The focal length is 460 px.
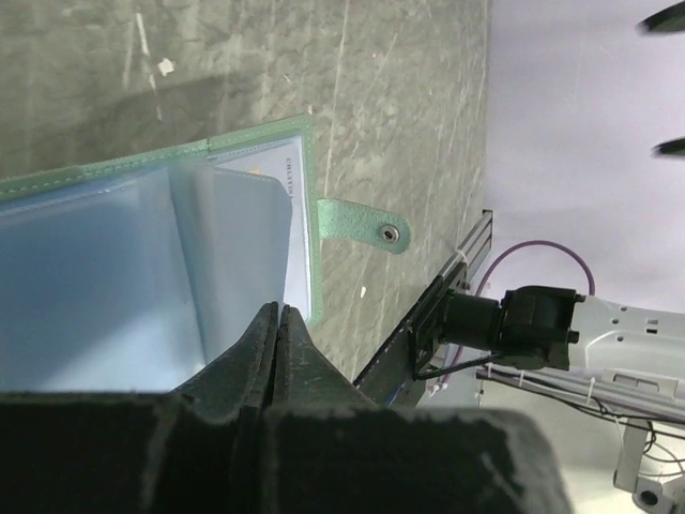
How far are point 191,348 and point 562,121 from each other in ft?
2.25

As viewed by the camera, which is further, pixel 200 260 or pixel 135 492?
pixel 200 260

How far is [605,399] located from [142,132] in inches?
34.25

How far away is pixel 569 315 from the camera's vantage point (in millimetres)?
497

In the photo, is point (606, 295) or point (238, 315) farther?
point (606, 295)

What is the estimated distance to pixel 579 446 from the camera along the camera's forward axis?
1.04 metres

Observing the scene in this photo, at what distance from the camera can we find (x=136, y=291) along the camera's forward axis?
15.2 centimetres

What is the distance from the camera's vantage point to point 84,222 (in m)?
0.13

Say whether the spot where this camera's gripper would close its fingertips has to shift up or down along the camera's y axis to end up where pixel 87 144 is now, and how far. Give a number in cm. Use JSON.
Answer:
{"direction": "up", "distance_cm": 5.9}

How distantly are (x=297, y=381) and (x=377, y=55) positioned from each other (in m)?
0.32

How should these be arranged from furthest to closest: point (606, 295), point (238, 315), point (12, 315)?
1. point (606, 295)
2. point (238, 315)
3. point (12, 315)

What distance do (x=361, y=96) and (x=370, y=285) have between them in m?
0.15

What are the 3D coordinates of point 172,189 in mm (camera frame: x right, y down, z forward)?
(-60, -24, 159)

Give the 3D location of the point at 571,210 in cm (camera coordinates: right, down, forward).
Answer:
(35.0, -7.2, 74.3)

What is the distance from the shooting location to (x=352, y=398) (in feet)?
0.26

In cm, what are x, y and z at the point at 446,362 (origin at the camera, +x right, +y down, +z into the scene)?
(13.4, 13.8, 61.6)

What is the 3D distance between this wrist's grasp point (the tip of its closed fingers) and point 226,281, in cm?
4.0

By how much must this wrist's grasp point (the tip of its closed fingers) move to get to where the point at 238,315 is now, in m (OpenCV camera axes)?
(-0.023, 0.005, 0.035)

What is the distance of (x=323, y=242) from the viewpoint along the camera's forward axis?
315 millimetres

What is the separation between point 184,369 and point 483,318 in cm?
42.6

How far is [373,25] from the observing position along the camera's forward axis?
33.8 cm

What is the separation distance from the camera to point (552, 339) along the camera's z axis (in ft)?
1.59

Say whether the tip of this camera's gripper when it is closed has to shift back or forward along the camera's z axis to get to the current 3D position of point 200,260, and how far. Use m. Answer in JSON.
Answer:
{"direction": "forward", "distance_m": 0.024}

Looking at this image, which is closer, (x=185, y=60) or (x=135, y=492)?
(x=135, y=492)

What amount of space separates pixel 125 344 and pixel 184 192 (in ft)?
0.19

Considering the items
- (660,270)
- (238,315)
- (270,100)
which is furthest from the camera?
(660,270)

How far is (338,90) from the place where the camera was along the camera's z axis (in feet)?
1.01
